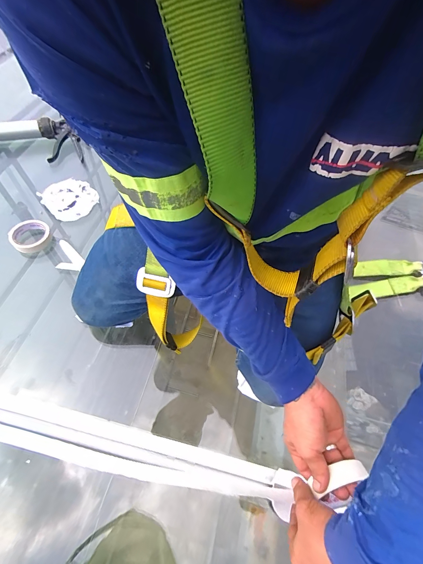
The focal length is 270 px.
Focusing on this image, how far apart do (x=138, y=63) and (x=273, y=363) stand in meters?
0.32

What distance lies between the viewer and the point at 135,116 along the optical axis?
0.19 metres

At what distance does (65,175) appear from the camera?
957mm

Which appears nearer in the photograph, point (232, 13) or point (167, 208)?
point (232, 13)

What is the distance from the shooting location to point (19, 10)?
14.0cm

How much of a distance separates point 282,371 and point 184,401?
0.98m

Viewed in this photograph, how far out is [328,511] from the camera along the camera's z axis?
295 mm

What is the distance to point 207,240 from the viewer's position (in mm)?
305

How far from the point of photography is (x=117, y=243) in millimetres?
474

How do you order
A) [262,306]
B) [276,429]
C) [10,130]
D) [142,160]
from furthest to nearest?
[10,130] → [276,429] → [262,306] → [142,160]

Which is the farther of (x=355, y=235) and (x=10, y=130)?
(x=10, y=130)

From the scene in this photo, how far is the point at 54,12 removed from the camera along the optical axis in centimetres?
13.7

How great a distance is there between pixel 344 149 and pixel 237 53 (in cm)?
9.2

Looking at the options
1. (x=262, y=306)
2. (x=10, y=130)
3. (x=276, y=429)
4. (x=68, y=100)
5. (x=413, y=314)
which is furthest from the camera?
(x=10, y=130)

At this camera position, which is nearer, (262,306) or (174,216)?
(174,216)

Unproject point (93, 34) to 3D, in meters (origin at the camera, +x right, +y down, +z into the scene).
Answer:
(-0.063, -0.134, 0.144)

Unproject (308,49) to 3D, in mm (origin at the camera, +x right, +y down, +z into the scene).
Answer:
(50, -121, 140)

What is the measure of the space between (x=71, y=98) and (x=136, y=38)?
60 mm

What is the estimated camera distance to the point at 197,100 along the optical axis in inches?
6.25

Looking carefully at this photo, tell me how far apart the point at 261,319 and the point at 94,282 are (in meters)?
0.33

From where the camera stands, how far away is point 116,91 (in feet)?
0.56

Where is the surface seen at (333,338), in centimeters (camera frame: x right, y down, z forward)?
(19.4, 9.0, 42.5)

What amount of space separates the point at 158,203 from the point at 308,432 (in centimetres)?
31.9
